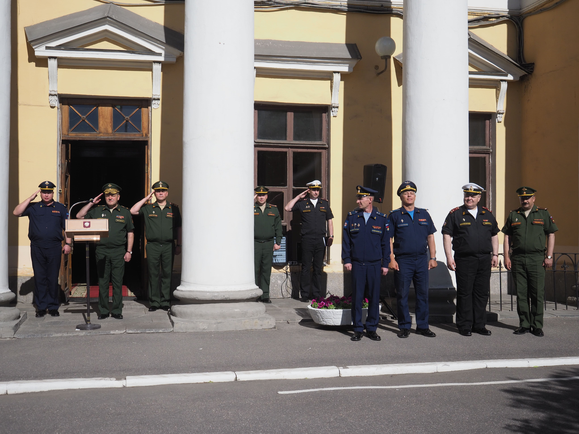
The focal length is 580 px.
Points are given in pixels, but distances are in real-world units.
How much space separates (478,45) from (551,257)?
17.3 feet

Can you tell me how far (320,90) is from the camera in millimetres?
10992

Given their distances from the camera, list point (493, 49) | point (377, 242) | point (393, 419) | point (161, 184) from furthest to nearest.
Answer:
point (493, 49), point (161, 184), point (377, 242), point (393, 419)

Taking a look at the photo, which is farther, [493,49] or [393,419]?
[493,49]

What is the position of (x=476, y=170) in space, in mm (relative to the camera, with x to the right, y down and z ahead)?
(3833, -959, 11805)

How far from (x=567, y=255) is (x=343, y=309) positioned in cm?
478

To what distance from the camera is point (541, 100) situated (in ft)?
37.2

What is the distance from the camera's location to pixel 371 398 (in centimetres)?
484

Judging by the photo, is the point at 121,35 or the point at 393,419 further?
the point at 121,35

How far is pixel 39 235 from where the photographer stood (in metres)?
8.47

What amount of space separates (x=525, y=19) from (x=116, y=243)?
9236 mm

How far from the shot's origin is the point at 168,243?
9133 millimetres

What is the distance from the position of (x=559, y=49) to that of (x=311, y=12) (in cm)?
480

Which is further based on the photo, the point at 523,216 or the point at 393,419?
the point at 523,216

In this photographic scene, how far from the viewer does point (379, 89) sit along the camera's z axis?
11203 millimetres

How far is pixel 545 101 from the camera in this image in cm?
1123

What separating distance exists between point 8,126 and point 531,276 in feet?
24.6

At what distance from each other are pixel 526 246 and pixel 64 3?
8.68m

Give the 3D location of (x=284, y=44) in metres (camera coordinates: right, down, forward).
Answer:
(-0.10, -3.26, 10.87)

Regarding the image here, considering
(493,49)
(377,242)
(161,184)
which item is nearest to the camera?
(377,242)

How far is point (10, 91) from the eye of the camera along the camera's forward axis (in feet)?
32.0

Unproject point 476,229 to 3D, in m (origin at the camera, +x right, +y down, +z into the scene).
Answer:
(2.47, 0.17, 7.59)

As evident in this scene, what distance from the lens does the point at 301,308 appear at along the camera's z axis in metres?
9.23
